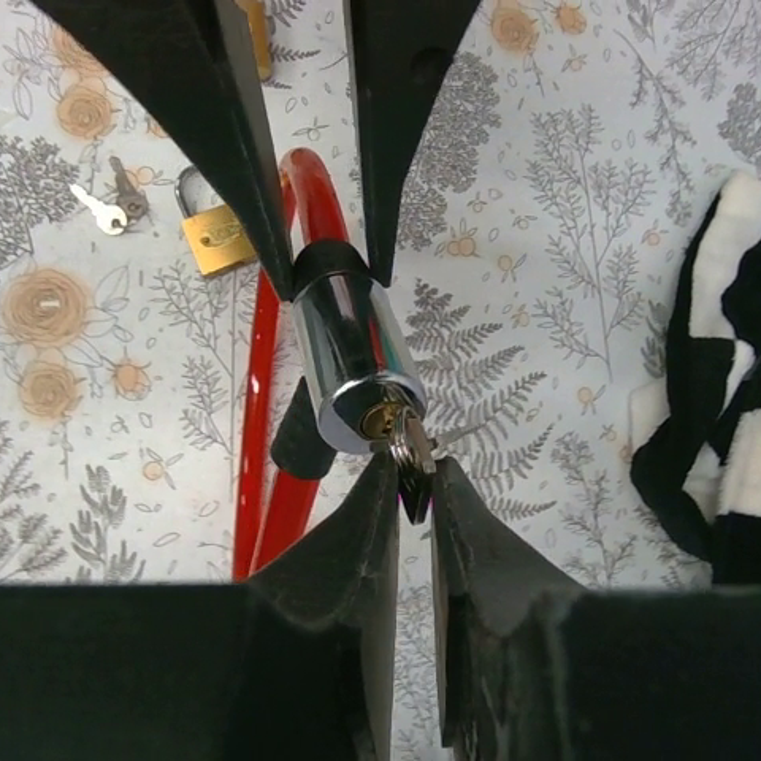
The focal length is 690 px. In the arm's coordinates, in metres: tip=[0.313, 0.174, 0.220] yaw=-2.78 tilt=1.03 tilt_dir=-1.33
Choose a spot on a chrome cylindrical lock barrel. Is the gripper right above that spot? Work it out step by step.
Chrome cylindrical lock barrel: at (365, 381)
Going straight down, the gripper lands at: (416, 472)
Gap right in the image ~ -0.012 m
Gap up in the image ~ 0.019 m
Image right, in the arm's axes = (cos(yaw), sin(yaw)) = (cos(-2.78), sin(-2.78)) = (-0.935, -0.354)
Image up, in the arm's axes = (-sin(yaw), cos(yaw)) = (0.354, -0.935)
Move = gap right * image right + gap up * image up = -0.012 * (-0.935, -0.354) + 0.019 * (0.354, -0.935) = (0.018, -0.014) m
Target = tip + move = (0.313, 0.174) + (0.018, -0.014) = (0.331, 0.160) m
Distance to move = sqrt(0.018**2 + (-0.014)**2) = 0.023 m
Lined up (within 0.02 m)? 0.023 >= 0.02, so no
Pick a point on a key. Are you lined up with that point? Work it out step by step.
Key: at (113, 217)
Going straight down, the gripper lands at: (416, 472)
Gap right in the image ~ -0.119 m
Gap up in the image ~ 0.134 m
Image right, in the arm's axes = (cos(yaw), sin(yaw)) = (cos(-2.78), sin(-2.78)) = (-0.935, -0.354)
Image up, in the arm's axes = (-sin(yaw), cos(yaw)) = (0.354, -0.935)
Move = gap right * image right + gap up * image up = -0.119 * (-0.935, -0.354) + 0.134 * (0.354, -0.935) = (0.159, -0.083) m
Target = tip + move = (0.313, 0.174) + (0.159, -0.083) = (0.472, 0.091) m
Distance to move = sqrt(0.159**2 + (-0.083)**2) = 0.179 m
Lined up (within 0.02 m)? 0.179 >= 0.02, so no
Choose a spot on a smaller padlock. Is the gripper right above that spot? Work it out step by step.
Smaller padlock: at (214, 233)
Going straight down, the gripper lands at: (416, 472)
Gap right in the image ~ -0.067 m
Gap up in the image ~ 0.125 m
Image right, in the arm's axes = (cos(yaw), sin(yaw)) = (cos(-2.78), sin(-2.78)) = (-0.935, -0.354)
Image up, in the arm's axes = (-sin(yaw), cos(yaw)) = (0.354, -0.935)
Move = gap right * image right + gap up * image up = -0.067 * (-0.935, -0.354) + 0.125 * (0.354, -0.935) = (0.107, -0.093) m
Target = tip + move = (0.313, 0.174) + (0.107, -0.093) = (0.420, 0.081) m
Distance to move = sqrt(0.107**2 + (-0.093)**2) = 0.142 m
Lined up (within 0.02 m)? 0.142 >= 0.02, so no
